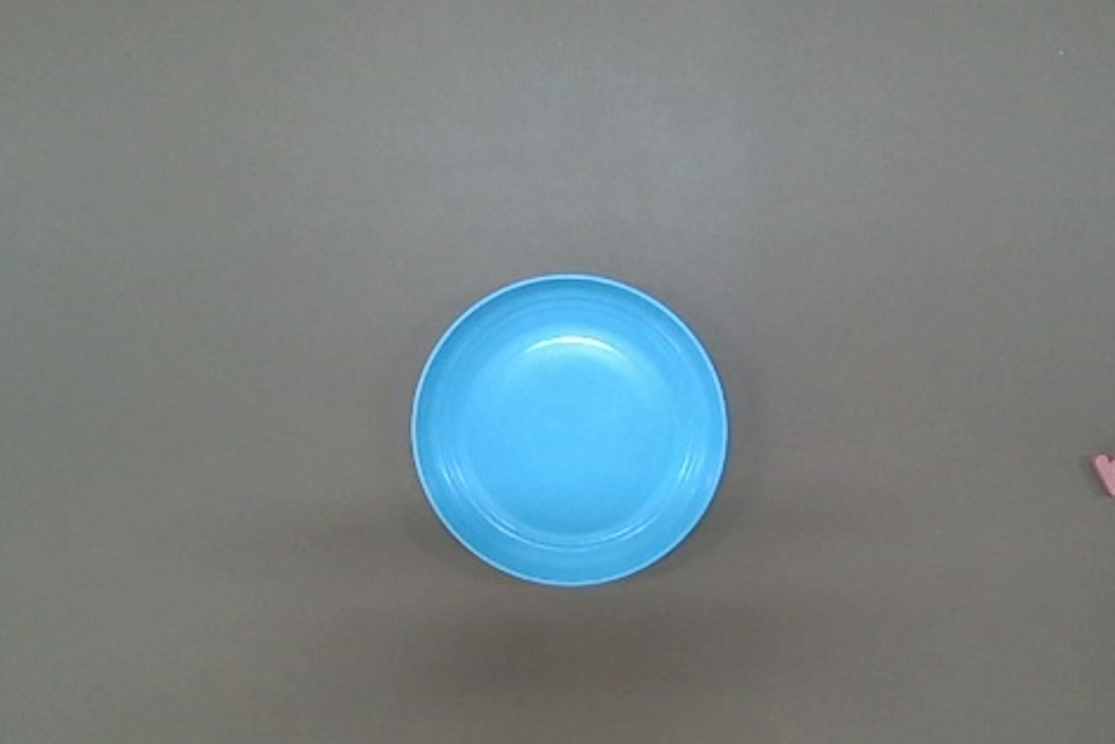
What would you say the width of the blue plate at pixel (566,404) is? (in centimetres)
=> 19.6 cm, roughly.
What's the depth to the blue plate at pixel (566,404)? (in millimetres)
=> I'd estimate 586 mm.
